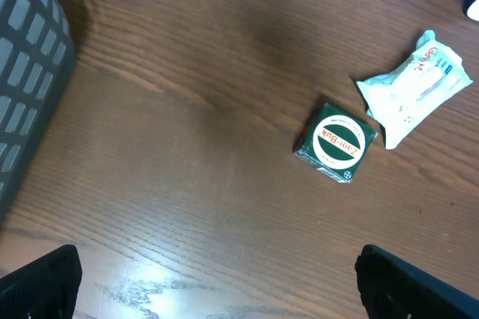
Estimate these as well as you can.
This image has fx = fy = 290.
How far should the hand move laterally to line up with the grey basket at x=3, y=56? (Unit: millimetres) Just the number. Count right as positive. -146
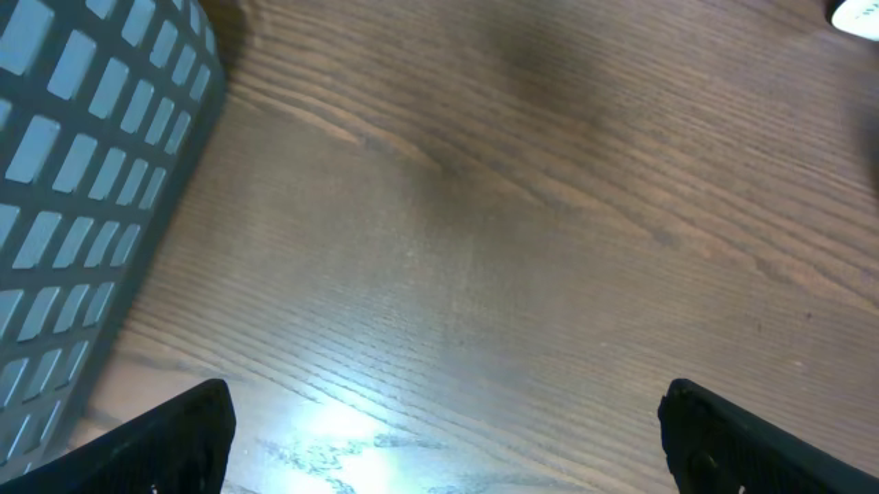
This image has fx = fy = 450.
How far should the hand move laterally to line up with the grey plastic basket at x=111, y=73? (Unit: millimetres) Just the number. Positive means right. -145
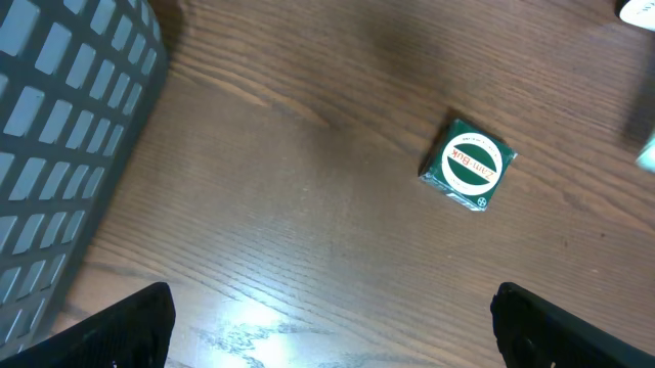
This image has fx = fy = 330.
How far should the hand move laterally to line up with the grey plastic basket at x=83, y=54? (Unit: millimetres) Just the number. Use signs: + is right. -145
